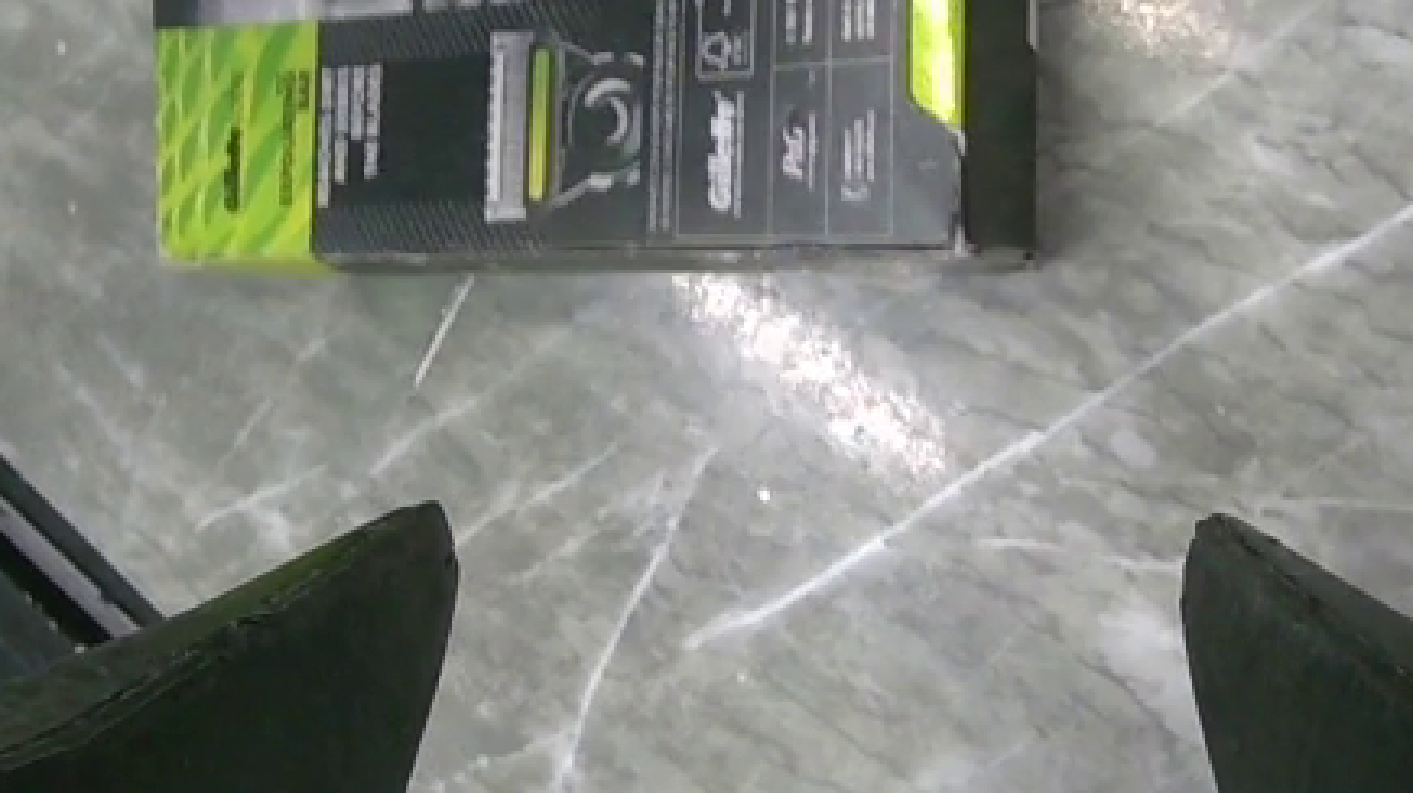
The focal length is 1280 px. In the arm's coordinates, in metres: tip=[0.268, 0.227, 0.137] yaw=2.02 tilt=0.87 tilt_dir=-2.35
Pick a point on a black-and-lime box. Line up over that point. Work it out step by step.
Black-and-lime box: pixel (693, 8)
Spot straight below the gripper: (1055, 431)
Offset right in the image ≈ -0.053 m
Offset up in the image ≈ 0.080 m
Image right, in the arm's axes = (cos(yaw), sin(yaw)) = (cos(2.02), sin(2.02)) = (-0.434, 0.901)
Image up, in the arm's axes = (-sin(yaw), cos(yaw)) = (-0.901, -0.434)
Move = offset right * image right + offset up * image up = -0.053 * (-0.434, 0.901) + 0.080 * (-0.901, -0.434) = (-0.049, -0.082) m
Goal = tip + move = (0.268, 0.227) + (-0.049, -0.082) = (0.219, 0.145) m
Distance to move = sqrt((-0.049)^2 + (-0.082)^2) = 0.096 m
Lined up to begin with (within 0.02 m)? 0.096 >= 0.02, so no
